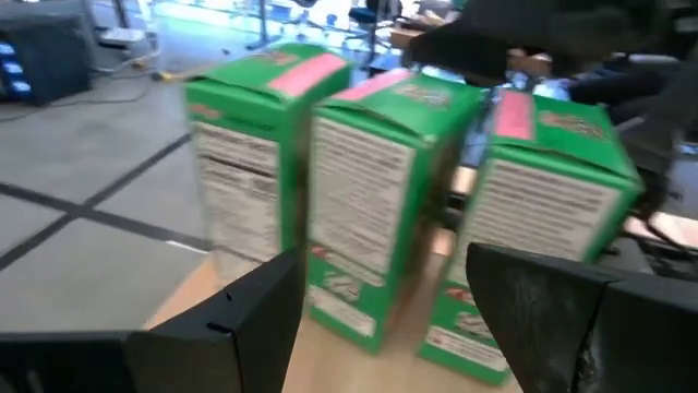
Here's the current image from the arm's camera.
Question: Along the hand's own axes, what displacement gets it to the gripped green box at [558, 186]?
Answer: Right by 53 millimeters, then up by 23 millimeters, then forward by 6 millimeters

